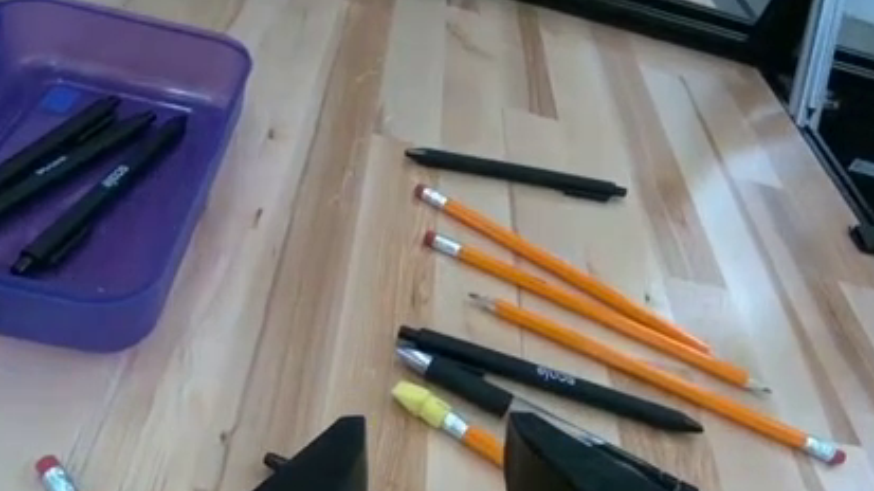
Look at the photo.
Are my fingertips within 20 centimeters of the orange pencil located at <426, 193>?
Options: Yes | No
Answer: No
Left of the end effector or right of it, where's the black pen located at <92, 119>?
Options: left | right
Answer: left
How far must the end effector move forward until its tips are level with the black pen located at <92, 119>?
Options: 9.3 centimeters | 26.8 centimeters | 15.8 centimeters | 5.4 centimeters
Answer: 26.8 centimeters
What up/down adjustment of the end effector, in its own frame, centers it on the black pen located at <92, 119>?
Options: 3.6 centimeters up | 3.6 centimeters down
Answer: 3.6 centimeters up
